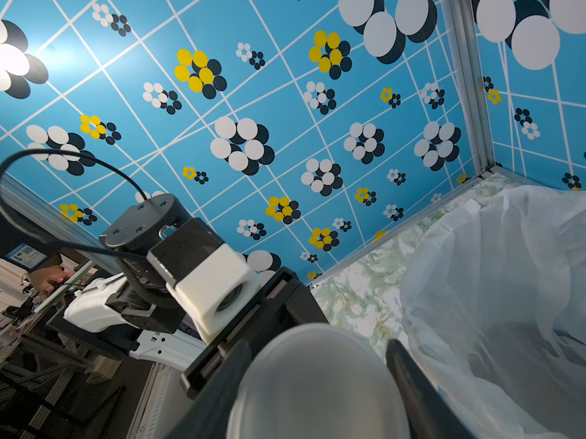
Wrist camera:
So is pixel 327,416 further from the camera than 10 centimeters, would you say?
no

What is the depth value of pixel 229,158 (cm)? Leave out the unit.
60.4

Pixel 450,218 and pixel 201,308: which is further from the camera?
pixel 450,218

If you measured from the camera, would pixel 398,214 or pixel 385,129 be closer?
pixel 385,129

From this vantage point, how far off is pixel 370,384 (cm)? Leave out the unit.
7.4

